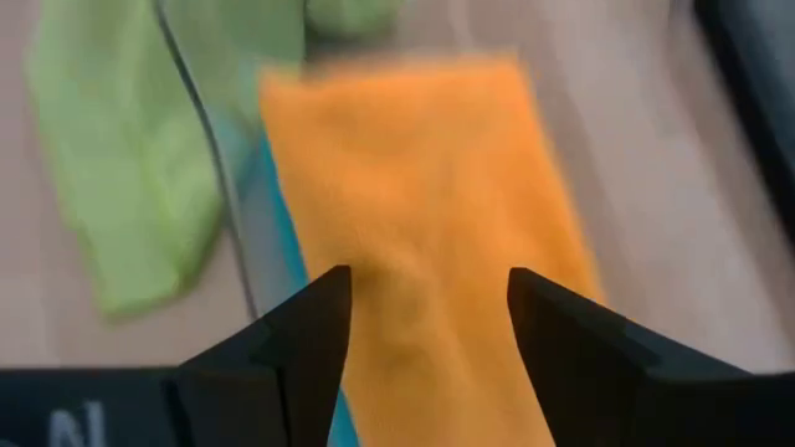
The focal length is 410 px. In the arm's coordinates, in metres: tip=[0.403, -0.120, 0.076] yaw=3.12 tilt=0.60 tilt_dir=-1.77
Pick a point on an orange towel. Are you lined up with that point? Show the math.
Orange towel: at (422, 224)
Spot straight below the gripper: (433, 293)
Offset right in the image: about -0.002 m
Offset up in the image: about 0.020 m
Image right, in the arm's axes = (cos(yaw), sin(yaw)) = (cos(3.12), sin(3.12)) = (-1.000, 0.022)
Image up, in the arm's axes = (-sin(yaw), cos(yaw)) = (-0.022, -1.000)
Move = offset right * image right + offset up * image up = -0.002 * (-1.000, 0.022) + 0.020 * (-0.022, -1.000) = (0.002, -0.020) m
Target = tip + move = (0.403, -0.120) + (0.002, -0.020) = (0.405, -0.140) m
Length of the move = sqrt(0.002^2 + (-0.020)^2) = 0.02010 m
Lined up (within 0.02 m)? 0.02010 >= 0.02, so no
